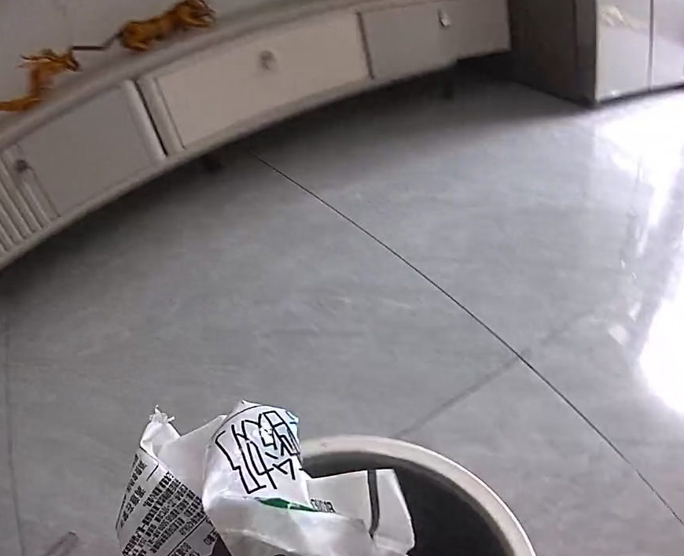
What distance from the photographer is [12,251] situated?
3.249 ft

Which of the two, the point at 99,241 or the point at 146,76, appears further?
the point at 99,241

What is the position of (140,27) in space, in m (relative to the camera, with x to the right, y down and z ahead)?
(-0.480, -0.677, 1.050)

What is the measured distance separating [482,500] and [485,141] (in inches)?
44.64

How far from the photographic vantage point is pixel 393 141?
1284 mm

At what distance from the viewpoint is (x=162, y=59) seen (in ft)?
3.275

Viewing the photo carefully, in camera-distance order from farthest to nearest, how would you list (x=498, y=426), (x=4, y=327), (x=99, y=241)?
(x=99, y=241) → (x=4, y=327) → (x=498, y=426)

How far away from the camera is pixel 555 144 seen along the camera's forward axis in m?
1.200

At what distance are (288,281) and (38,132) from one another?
2.212ft

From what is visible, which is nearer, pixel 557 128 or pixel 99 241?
pixel 99 241

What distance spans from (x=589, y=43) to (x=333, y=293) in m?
1.186

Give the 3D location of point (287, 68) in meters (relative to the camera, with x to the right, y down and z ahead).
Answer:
(-0.128, -0.556, 1.182)

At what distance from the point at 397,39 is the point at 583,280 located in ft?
2.885

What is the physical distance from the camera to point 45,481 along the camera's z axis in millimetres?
617

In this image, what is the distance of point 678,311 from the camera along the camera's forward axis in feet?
2.336

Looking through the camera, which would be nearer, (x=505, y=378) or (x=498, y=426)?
(x=498, y=426)

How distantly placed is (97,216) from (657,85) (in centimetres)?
201.1

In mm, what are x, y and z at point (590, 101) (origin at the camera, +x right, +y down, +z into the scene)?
(799, -619, 1363)

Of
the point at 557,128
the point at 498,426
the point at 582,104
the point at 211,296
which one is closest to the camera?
the point at 498,426

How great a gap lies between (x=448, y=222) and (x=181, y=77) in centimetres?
69.4

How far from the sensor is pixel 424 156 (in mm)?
1197

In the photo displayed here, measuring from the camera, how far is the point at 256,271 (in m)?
0.924

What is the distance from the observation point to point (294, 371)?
0.716m
